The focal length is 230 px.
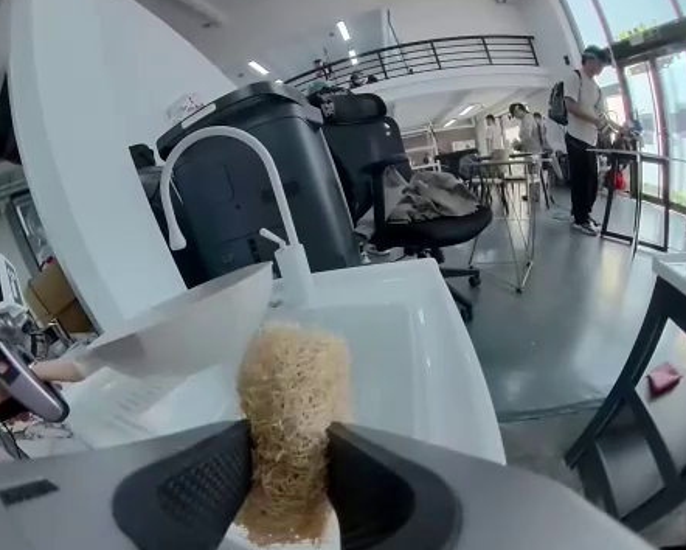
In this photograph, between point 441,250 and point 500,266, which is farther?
point 500,266

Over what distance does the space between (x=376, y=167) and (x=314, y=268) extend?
44.4cm

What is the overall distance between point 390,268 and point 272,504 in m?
0.43

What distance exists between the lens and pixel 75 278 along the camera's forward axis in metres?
0.41

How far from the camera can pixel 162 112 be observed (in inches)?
56.00

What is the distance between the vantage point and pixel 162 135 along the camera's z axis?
1.886ft

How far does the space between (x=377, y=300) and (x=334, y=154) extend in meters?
0.95

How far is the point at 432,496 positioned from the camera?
4.5cm

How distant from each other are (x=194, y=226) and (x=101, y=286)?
0.41m

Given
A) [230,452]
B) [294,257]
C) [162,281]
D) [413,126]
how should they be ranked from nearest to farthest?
1. [230,452]
2. [294,257]
3. [162,281]
4. [413,126]

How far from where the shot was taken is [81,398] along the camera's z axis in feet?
0.77

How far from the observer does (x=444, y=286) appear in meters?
0.36

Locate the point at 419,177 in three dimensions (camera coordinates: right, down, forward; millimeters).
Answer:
(389, -483, 1161)

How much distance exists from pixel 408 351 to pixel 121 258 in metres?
0.69

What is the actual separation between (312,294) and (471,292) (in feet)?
3.71

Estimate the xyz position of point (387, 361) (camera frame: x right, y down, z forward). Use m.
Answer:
(0.056, 0.102, 0.274)

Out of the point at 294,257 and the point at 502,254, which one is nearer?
the point at 294,257

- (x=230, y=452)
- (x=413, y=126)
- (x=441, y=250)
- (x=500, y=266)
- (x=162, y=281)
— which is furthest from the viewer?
(x=413, y=126)

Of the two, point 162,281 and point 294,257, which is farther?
point 162,281

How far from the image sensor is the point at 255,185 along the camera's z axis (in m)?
0.68

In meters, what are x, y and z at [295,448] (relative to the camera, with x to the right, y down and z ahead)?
(-0.018, 0.073, 0.082)

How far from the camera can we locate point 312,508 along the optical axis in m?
0.08

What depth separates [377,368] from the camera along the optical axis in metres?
0.27
